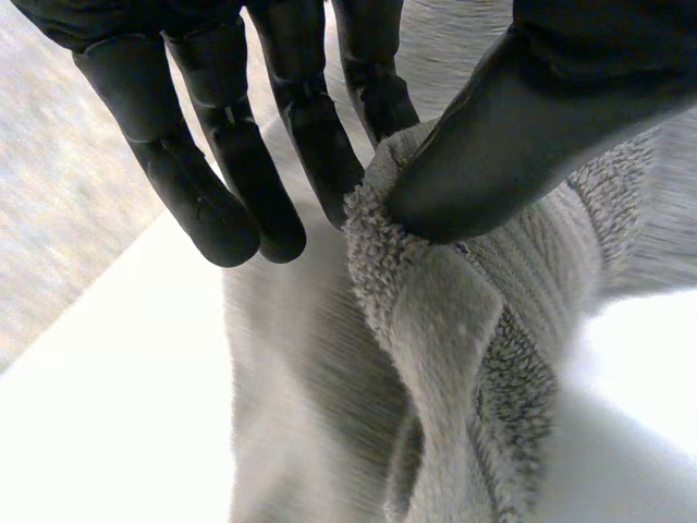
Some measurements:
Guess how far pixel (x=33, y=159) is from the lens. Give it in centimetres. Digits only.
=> 54.3
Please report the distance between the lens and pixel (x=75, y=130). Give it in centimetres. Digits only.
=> 56.0
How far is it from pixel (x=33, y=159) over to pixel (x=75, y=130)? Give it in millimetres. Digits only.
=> 64
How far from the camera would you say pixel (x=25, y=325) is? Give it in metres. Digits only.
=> 0.578
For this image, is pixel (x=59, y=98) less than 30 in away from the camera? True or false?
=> True
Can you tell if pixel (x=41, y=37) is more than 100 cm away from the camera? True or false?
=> False
